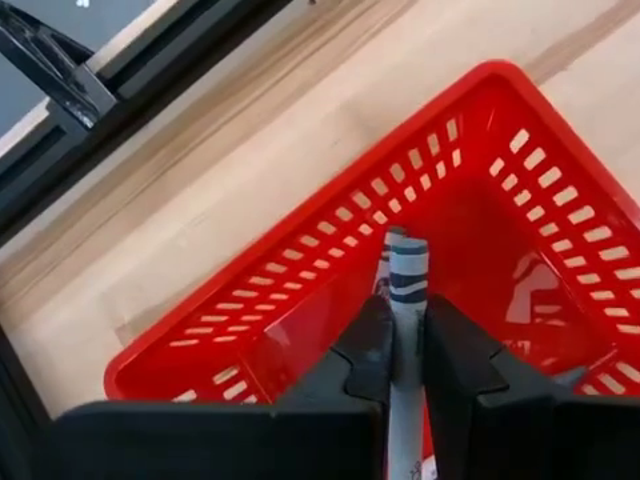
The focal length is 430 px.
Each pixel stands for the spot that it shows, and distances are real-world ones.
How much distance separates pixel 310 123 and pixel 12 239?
15.7 cm

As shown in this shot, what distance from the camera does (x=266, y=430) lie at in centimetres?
3.5

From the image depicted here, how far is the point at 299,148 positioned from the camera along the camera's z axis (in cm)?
18.4

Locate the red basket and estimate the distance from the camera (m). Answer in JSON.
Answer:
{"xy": [560, 200], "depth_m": 0.122}

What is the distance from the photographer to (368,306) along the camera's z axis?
0.318 ft

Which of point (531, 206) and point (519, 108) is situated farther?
point (531, 206)

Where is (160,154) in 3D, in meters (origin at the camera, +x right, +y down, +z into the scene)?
(-0.071, -0.039, 0.203)

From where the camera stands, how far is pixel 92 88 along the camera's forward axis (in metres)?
0.185

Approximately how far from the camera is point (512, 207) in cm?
15.4

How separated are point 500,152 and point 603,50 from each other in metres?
0.066

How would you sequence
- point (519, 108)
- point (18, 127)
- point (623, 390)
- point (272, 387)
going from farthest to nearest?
point (18, 127) > point (272, 387) > point (623, 390) > point (519, 108)

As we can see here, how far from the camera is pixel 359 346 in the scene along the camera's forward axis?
2.98 inches

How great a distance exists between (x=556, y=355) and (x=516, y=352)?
0.014 meters

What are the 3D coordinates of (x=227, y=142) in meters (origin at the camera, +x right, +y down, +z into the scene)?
(-0.040, -0.043, 0.194)

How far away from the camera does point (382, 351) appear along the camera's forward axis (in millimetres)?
73

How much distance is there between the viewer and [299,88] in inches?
7.31

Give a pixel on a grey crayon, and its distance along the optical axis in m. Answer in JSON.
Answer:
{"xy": [403, 288], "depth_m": 0.093}

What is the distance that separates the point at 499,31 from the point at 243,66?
108 mm

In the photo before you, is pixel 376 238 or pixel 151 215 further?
pixel 151 215
